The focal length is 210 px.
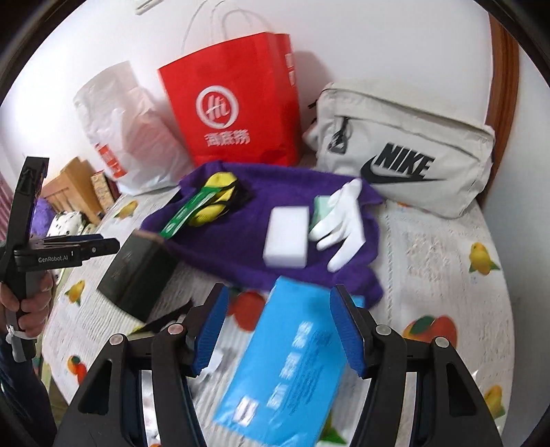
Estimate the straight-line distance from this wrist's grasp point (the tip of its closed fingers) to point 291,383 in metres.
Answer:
0.08

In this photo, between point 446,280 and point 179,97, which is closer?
point 446,280

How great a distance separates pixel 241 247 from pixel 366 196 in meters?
0.20

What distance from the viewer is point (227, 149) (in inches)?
15.11

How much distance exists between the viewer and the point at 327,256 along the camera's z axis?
27.1 centimetres

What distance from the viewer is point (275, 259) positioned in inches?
10.08

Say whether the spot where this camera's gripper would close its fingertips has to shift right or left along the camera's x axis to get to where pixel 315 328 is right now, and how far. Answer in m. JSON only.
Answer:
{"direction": "right", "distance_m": 0.029}

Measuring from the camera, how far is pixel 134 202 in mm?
442

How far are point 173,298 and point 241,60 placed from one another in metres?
0.37

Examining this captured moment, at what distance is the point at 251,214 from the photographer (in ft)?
1.13

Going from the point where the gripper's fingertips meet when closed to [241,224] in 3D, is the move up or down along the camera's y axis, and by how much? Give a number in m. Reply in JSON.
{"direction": "up", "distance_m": 0.052}

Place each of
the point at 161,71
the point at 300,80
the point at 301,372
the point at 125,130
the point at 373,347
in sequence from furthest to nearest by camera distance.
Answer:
the point at 300,80, the point at 125,130, the point at 161,71, the point at 301,372, the point at 373,347

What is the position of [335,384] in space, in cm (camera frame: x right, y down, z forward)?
(4.5, 11.9, 13.3)

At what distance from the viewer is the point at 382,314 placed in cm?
21.3

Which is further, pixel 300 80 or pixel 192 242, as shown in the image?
pixel 300 80

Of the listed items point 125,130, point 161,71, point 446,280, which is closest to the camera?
point 446,280

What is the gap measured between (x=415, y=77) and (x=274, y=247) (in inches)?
17.69

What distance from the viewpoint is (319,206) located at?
322 mm

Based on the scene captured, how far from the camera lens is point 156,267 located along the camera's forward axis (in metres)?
0.26

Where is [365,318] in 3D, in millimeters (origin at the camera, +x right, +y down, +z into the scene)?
(38, 37, 82)

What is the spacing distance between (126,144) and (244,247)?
329 millimetres

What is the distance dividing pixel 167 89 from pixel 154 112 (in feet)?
0.45

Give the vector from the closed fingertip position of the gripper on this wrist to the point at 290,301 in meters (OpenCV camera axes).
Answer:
(0.009, 0.025, 0.056)

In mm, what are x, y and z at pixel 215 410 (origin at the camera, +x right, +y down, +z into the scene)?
(-71, 195, 165)

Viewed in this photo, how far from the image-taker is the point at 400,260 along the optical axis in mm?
254

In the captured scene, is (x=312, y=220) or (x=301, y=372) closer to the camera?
(x=301, y=372)

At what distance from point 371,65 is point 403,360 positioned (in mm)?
474
